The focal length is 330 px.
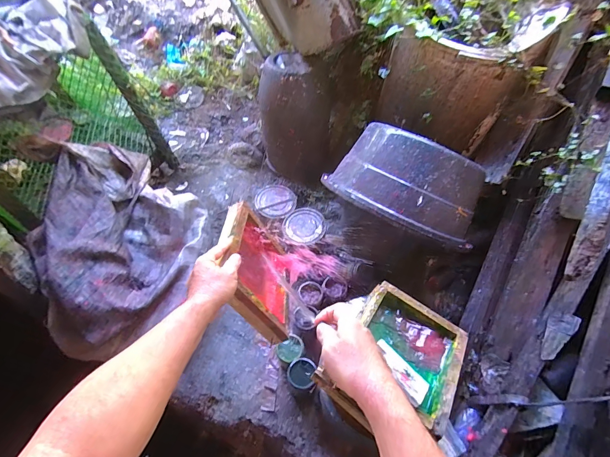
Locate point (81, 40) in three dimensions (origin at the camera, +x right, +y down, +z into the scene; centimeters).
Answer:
(-70.2, -59.0, 101.7)

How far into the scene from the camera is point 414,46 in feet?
3.587

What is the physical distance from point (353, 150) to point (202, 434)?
1269mm

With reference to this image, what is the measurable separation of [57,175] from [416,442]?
1.191m

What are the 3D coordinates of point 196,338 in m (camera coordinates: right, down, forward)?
(-0.159, 0.160, 0.474)

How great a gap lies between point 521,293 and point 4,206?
176.8 centimetres

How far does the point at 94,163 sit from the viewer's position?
1124 millimetres

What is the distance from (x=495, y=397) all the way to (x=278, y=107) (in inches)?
51.43

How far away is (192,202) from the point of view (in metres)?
1.258

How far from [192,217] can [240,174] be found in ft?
1.738

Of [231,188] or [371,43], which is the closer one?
[371,43]

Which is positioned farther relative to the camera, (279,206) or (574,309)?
(279,206)

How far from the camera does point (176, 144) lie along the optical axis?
1.761 metres

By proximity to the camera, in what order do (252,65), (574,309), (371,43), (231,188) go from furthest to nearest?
(252,65)
(231,188)
(371,43)
(574,309)

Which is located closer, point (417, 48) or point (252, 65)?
point (417, 48)

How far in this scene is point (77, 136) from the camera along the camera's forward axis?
5.553 feet

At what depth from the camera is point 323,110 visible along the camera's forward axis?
1.443 metres

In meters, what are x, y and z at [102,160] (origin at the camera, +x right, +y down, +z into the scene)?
(-0.731, -0.245, 1.171)

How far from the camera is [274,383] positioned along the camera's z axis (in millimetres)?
1160

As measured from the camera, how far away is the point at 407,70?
118.9 cm

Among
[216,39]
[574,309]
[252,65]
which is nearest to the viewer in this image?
[574,309]

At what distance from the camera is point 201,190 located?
164.1 centimetres

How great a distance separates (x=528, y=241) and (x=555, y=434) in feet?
1.942
